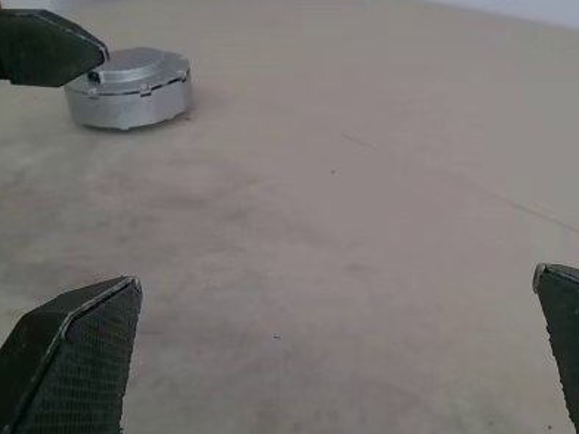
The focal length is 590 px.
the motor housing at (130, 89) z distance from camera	36cm
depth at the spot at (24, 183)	32cm
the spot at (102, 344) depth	8cm
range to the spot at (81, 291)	9cm
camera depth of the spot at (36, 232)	28cm
